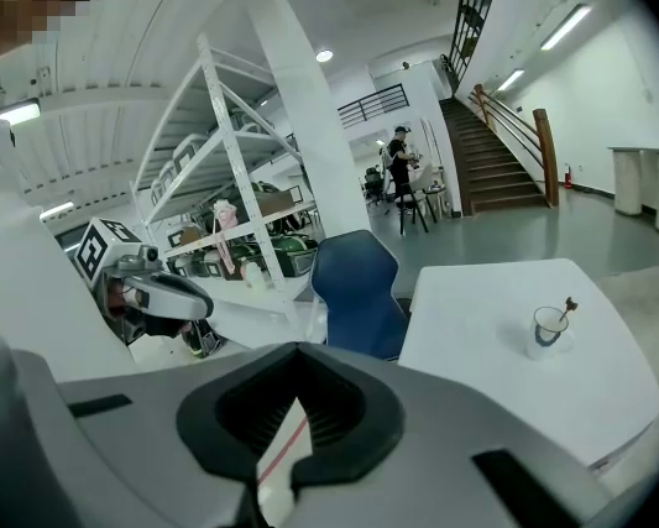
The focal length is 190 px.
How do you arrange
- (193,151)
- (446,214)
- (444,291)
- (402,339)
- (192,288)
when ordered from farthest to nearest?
1. (446,214)
2. (193,151)
3. (402,339)
4. (444,291)
5. (192,288)

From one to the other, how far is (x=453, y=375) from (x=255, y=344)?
54.13 inches

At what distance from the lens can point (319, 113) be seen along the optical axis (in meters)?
0.88

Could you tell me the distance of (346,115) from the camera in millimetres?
5317

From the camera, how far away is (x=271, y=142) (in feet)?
3.09

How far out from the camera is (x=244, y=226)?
0.77 meters

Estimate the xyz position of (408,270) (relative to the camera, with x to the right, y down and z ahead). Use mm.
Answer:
(697, 57, 1610)

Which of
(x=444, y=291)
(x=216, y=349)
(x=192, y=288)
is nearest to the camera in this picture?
(x=192, y=288)

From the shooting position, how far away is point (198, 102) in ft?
2.35

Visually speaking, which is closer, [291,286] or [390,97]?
[291,286]

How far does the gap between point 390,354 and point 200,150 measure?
126.5 centimetres

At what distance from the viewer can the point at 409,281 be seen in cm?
146.5

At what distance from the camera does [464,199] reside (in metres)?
2.25

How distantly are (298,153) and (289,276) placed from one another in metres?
0.77

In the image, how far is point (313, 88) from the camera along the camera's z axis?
81.4 cm

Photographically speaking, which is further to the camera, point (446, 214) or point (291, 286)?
point (446, 214)

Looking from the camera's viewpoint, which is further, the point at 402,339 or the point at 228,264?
the point at 228,264

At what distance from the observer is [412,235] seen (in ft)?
7.48

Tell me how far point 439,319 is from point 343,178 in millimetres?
873

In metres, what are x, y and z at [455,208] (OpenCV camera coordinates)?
(1.780, -0.749, 2.345)

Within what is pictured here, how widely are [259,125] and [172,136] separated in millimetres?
811

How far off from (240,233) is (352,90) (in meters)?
6.89

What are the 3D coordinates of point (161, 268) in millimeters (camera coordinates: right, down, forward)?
(-249, 10, 213)
